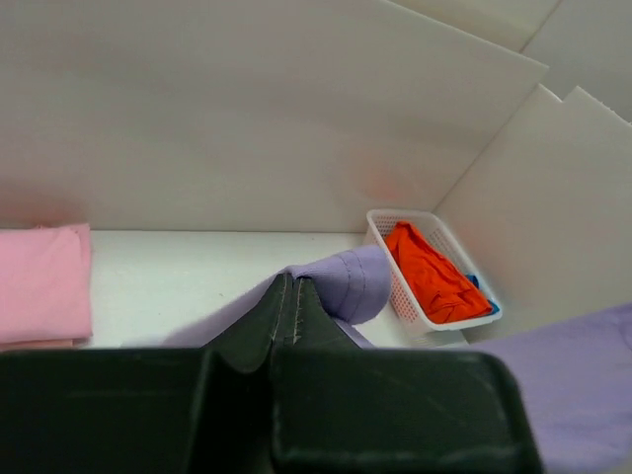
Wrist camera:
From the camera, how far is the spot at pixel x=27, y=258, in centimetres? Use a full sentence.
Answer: The distance between the lens and the spot at pixel x=27, y=258 is 61.7 cm.
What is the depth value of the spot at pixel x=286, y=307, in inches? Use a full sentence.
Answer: The distance from the camera to the spot at pixel x=286, y=307 is 4.2 in.
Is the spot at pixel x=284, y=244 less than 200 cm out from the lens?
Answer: Yes
